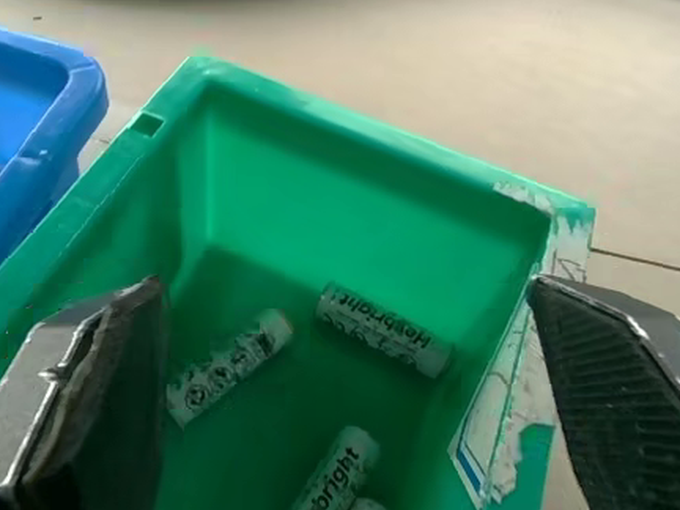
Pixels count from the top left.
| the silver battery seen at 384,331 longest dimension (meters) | 0.05 |
